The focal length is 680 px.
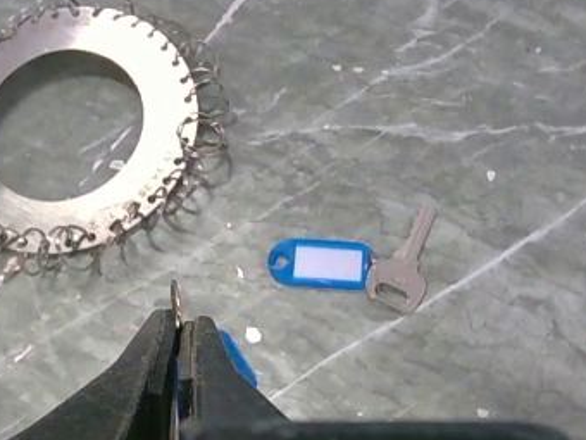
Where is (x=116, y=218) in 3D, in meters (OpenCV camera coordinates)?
(-0.085, -0.001, 0.318)

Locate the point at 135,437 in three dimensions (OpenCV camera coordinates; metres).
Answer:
(-0.019, 0.026, 0.078)

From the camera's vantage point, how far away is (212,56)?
0.361 metres

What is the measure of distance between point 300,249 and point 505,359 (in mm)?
97

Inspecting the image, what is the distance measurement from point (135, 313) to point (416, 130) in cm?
15.9

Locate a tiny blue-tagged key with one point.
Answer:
[235,351]

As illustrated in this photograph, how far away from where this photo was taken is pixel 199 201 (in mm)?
324

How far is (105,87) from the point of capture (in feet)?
1.168

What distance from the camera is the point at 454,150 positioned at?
330mm

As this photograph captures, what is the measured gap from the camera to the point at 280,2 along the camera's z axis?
0.374m

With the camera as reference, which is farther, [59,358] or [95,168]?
[95,168]

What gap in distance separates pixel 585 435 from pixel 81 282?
0.222m

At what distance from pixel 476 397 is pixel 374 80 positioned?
161 mm

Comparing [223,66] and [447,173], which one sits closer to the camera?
[447,173]

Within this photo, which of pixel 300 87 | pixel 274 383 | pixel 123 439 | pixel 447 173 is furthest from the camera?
pixel 300 87

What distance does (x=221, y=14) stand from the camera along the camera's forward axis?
0.373m

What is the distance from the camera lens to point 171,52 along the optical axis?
1.144ft

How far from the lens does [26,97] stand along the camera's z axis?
356 millimetres
